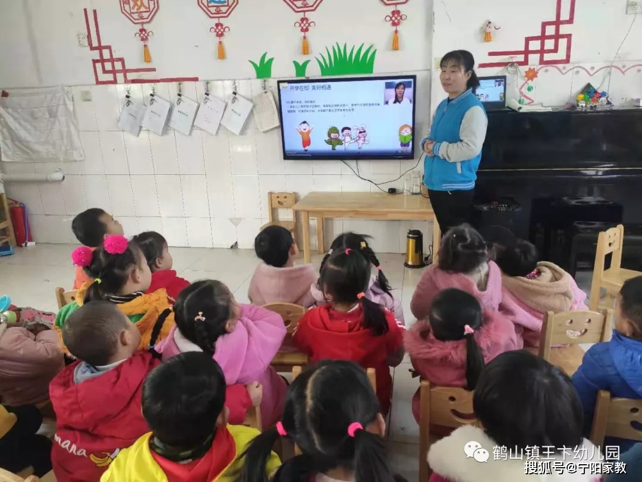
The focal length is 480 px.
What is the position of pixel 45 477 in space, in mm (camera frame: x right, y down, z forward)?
(-782, 671, 1371)

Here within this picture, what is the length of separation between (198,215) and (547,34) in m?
3.15

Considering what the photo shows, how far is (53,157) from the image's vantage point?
4.56 m

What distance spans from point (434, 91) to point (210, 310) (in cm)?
281

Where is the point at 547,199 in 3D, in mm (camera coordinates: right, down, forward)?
(1501, -274, 3203)

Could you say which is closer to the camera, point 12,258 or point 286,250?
point 286,250

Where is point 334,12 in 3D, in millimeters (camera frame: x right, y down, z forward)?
(101, -1734, 3662)

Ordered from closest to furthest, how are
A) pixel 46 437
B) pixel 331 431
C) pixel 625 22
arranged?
pixel 331 431 → pixel 46 437 → pixel 625 22

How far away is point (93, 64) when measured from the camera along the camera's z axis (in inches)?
166

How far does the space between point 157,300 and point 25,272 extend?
9.90 feet

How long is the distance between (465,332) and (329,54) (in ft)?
9.67

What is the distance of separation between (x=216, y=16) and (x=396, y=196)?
2.03m

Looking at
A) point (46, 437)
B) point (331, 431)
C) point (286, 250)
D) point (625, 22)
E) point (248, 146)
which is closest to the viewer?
point (331, 431)

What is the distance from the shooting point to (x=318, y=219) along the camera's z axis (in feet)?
13.4

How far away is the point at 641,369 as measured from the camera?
126cm

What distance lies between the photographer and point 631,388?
51.2 inches

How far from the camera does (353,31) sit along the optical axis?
12.1 ft

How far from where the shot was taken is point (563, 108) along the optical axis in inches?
132

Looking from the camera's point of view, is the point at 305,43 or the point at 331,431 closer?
the point at 331,431

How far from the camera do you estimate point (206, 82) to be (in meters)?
4.02

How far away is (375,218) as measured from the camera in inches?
144

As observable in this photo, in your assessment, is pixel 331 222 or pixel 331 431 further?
pixel 331 222

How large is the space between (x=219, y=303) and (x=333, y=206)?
7.74 ft
